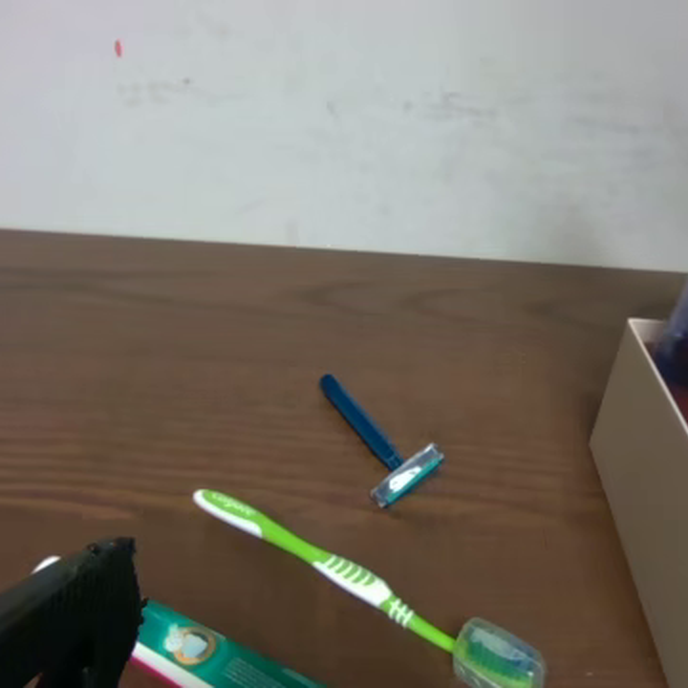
What's the fingertip-to-target distance if the target is the green-and-white toothbrush? (in centimetres) Tell me briefly.
Answer:
Around 17.2cm to the green-and-white toothbrush.
Which way, and how far, should the hand shift sideways to be centered on the blue ribbed handle? (in centimetres) Tell me briefly.
Answer:
Roughly 4.1cm to the left.
If the end effector travels 60cm straight along where it's pointed, does it stop short of the blue ribbed handle?
Answer:
no
